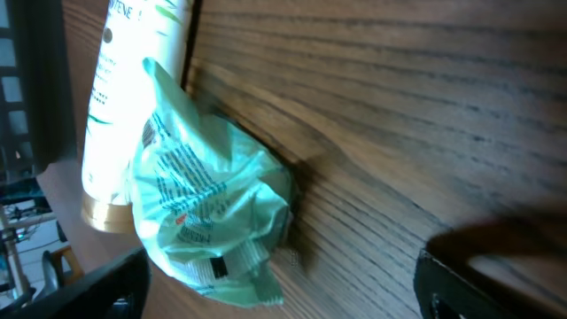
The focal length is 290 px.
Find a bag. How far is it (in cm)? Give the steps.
Pixel: (211, 182)
Edge pixels: (131, 176), (291, 191)
Size in the image = sqrt((291 - 131)^2 + (191 - 176)^2) = 161 px
True size ≈ 6.7 cm
Depth = focal length * true size / size in the image = 290 * 6.7 / 161 = 12.1 cm
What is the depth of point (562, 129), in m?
0.071
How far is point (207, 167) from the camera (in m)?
0.119
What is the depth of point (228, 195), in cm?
11.6
